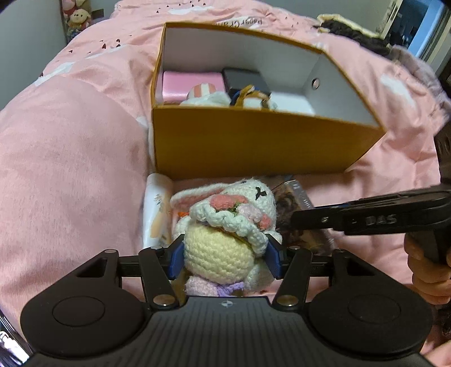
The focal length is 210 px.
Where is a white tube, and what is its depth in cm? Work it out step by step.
Pixel: (158, 186)
Opposite edges: (142, 210), (170, 211)
Span in the image = sqrt((170 - 142)^2 + (211 - 210)^2) = 28 px
Physical span ≈ 2.8 cm
Depth = focal length * physical span / span in the image = 210 * 2.8 / 28 = 21.0 cm
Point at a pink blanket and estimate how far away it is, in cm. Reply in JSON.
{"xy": [75, 166], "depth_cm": 13.1}
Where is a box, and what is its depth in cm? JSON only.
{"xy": [334, 128], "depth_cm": 20.2}
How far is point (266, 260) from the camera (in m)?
0.117
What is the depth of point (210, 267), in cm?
11.4
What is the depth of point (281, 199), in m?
0.212
